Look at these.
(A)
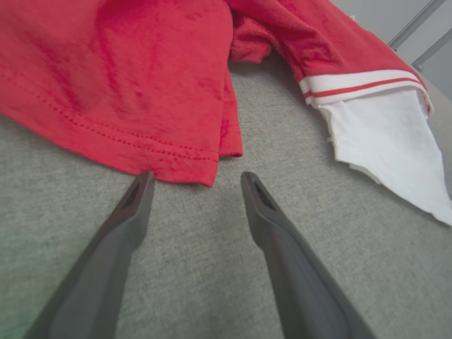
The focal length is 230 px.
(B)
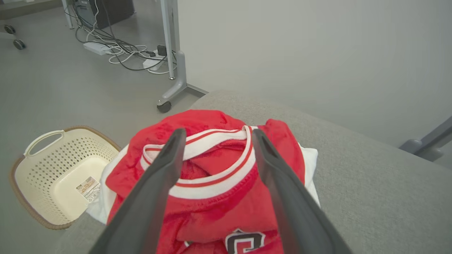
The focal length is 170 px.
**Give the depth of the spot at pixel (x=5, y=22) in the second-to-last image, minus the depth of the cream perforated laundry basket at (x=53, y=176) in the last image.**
-52.7 centimeters

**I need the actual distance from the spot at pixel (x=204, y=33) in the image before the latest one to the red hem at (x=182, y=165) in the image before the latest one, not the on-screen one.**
7.3 centimeters

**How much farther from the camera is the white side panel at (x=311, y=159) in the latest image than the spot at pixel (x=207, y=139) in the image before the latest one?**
13.2 centimeters

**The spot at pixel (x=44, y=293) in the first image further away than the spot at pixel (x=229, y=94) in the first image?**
no

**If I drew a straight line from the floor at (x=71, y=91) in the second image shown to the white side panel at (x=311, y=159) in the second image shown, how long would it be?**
146.7 centimeters

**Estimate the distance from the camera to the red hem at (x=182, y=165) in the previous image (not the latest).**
10.3 centimeters

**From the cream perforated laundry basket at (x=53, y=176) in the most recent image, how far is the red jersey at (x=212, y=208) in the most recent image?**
76.7 centimeters

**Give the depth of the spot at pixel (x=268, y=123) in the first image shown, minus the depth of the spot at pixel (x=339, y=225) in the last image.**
-6.9 centimeters

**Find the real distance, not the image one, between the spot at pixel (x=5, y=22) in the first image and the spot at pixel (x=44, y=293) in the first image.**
9.6 centimeters

